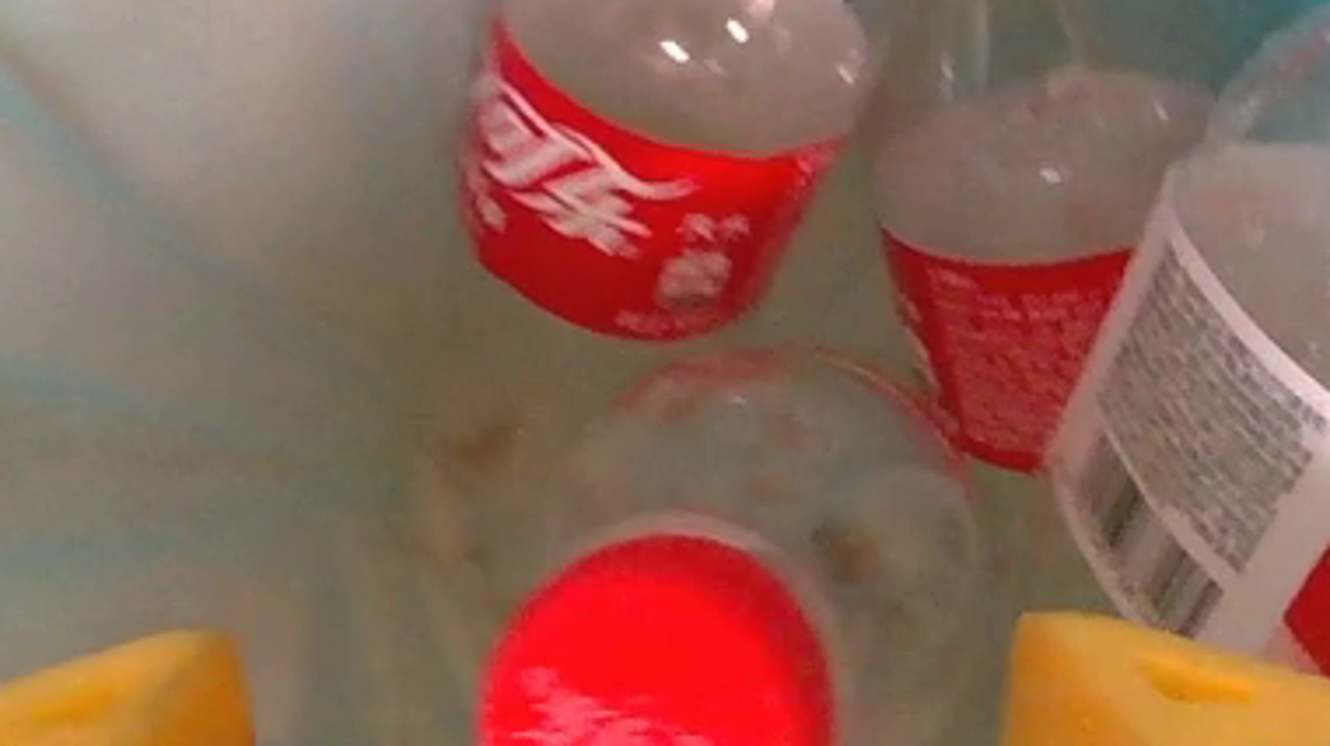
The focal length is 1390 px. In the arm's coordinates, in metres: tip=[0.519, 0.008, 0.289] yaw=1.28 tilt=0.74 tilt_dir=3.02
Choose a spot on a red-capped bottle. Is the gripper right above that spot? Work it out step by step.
Red-capped bottle: pixel (663, 716)
Where the gripper would land: (658, 675)
Gap right in the image ≈ 0.000 m
Gap up in the image ≈ -0.004 m
Image right, in the arm's axes = (cos(yaw), sin(yaw)) = (cos(1.28), sin(1.28)) = (0.287, 0.958)
Image up, in the arm's axes = (-sin(yaw), cos(yaw)) = (-0.958, 0.287)
Move = gap right · image right + gap up · image up = 0.000 · (0.287, 0.958) + (-0.004) · (-0.958, 0.287) = (0.004, -0.001) m
Target = tip + move = (0.519, 0.008) + (0.004, -0.001) = (0.523, 0.007) m
Length of the move = √(0.004² + (-0.001)²) = 0.004 m
Lined up (within 0.02 m)? 0.004 < 0.02, so yes
